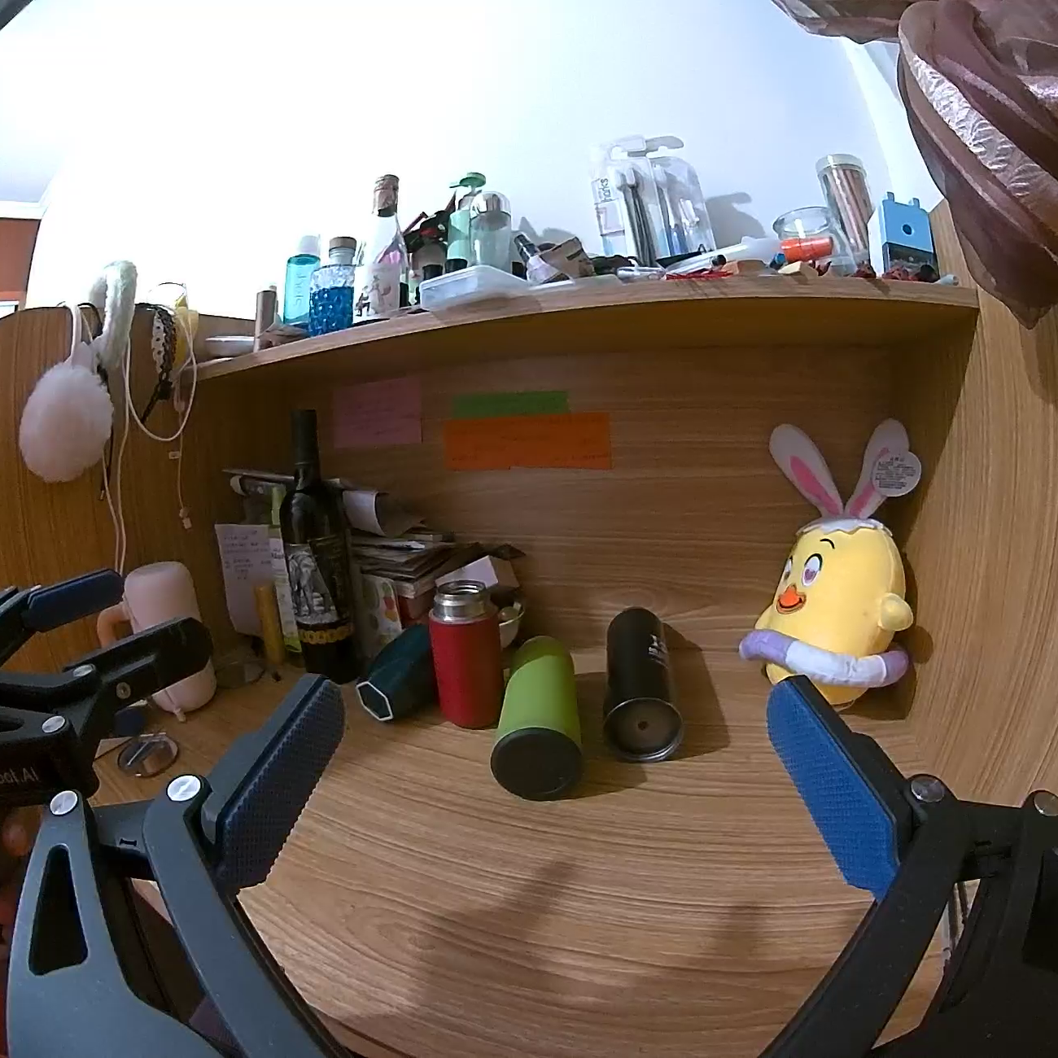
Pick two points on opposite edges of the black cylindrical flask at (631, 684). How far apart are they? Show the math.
Physical size ≈ 5.4 cm
Endpoints: (606, 684), (672, 684)
Size in pixels = 672 − 606 = 66 px
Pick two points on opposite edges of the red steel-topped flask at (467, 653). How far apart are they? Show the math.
Physical size ≈ 6.1 cm
Endpoints: (433, 659), (502, 649)
Size in pixels = √((502 − 433)² + (659 − 649)²) = 70 px
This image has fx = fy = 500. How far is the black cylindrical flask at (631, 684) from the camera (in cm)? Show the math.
Distance from the camera = focal length × physical size ÷ size in pixels = 500 × 5.4 ÷ 66 = 40.9 cm
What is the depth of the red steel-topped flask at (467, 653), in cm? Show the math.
Distance from the camera = focal length × physical size ÷ size in pixels = 500 × 6.1 ÷ 70 = 43.6 cm
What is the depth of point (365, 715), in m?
0.446
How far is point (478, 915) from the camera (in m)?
0.227
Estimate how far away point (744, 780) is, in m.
0.335
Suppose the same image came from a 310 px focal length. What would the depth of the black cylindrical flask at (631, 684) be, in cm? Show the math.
Distance from the camera = focal length × physical size ÷ size in pixels = 310 × 5.4 ÷ 66 = 25.4 cm
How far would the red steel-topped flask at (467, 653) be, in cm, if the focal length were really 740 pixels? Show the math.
Distance from the camera = focal length × physical size ÷ size in pixels = 740 × 6.1 ÷ 70 = 64.5 cm
